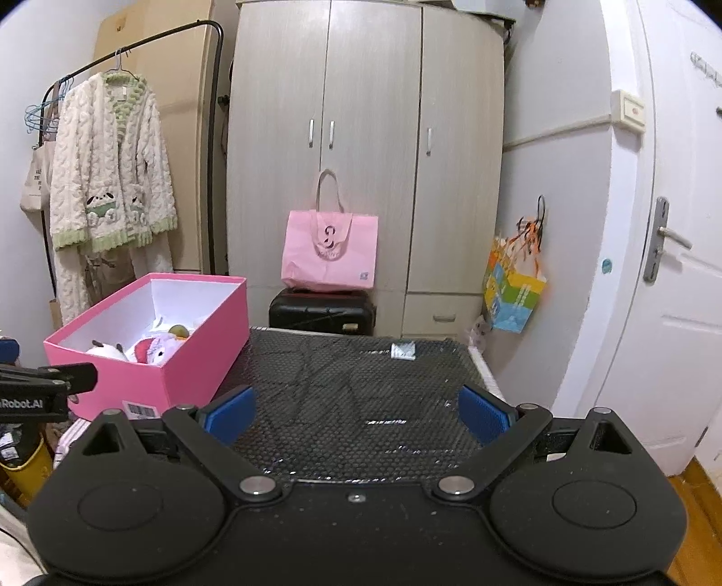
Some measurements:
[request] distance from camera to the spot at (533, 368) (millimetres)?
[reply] 931 millimetres
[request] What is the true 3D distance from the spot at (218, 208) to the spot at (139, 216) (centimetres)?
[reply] 33.7 centimetres
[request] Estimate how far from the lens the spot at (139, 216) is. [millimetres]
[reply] 1040 millimetres
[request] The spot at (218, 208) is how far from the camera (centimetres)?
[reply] 125.2 centimetres
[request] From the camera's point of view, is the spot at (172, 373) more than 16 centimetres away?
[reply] yes
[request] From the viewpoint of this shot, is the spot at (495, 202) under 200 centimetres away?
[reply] yes
